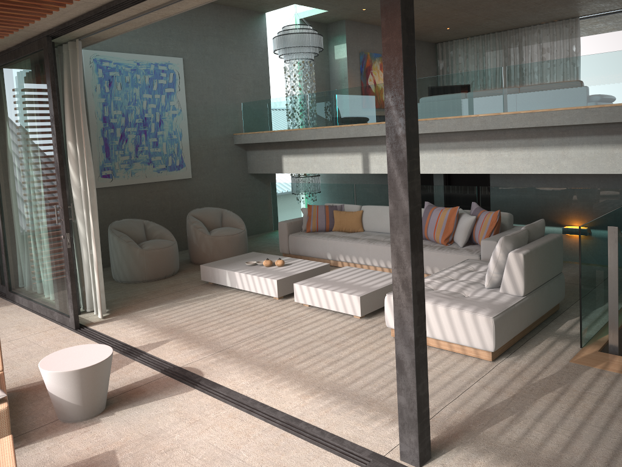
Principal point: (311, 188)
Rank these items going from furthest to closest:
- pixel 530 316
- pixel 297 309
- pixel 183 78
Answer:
pixel 183 78 > pixel 297 309 > pixel 530 316

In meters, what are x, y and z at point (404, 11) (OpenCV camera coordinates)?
(0.46, -0.88, 2.66)

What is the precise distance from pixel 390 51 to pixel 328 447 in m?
2.24

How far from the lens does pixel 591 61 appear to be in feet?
19.6

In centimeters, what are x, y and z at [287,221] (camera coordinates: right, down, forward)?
(-36, 50, 803)

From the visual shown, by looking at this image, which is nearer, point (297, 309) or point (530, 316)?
point (530, 316)

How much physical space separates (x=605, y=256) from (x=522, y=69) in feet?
8.90

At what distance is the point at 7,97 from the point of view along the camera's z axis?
6.07 meters

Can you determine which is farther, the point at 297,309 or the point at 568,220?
the point at 568,220

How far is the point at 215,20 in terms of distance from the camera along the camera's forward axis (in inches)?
381

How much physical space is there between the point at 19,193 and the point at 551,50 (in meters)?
12.0

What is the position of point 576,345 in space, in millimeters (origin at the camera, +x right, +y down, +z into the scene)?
(2144, 1268, 4331)

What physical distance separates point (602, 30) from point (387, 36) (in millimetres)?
14682

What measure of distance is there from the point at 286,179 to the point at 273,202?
774mm

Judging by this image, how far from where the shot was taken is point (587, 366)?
3941 millimetres

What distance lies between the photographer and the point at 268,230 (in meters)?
10.7

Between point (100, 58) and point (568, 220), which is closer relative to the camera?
point (568, 220)

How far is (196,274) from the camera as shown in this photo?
747cm

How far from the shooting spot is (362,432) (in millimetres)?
3234

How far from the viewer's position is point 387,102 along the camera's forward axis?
9.03 feet

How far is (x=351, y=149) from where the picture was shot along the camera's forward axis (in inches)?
336

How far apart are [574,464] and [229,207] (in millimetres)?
7801

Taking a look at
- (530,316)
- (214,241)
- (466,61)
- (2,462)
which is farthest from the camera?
(466,61)
